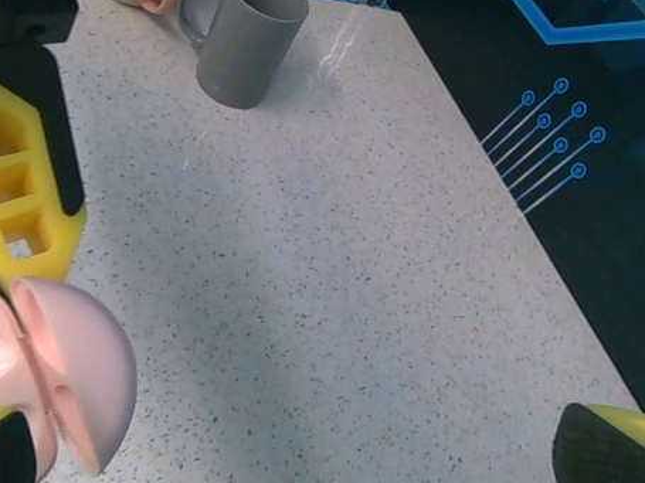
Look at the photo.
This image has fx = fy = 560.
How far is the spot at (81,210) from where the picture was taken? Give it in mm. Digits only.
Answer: 129
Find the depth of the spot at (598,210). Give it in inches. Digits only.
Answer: 24.4
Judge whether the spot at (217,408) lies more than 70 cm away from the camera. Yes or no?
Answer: no
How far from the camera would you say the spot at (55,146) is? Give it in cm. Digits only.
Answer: 12.4
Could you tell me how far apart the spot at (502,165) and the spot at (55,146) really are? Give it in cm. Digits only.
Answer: 66.3
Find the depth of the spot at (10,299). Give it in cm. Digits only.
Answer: 12.1
